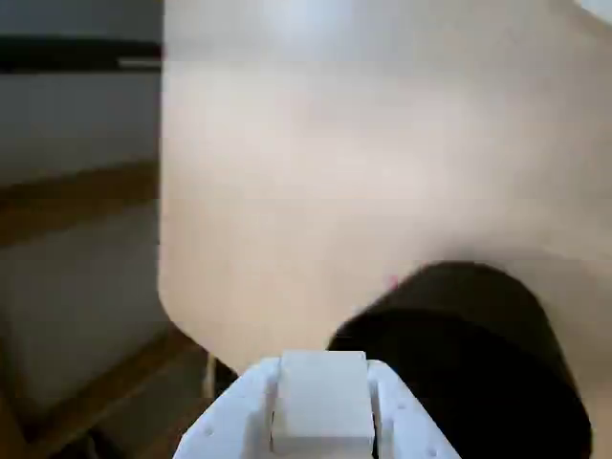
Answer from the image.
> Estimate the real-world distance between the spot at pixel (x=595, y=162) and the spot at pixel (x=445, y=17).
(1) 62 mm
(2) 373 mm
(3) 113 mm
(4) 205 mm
3
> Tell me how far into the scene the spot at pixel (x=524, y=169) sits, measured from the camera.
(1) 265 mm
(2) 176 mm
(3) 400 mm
1
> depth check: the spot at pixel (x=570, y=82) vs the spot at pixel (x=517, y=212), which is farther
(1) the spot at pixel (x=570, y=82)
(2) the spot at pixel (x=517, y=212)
2
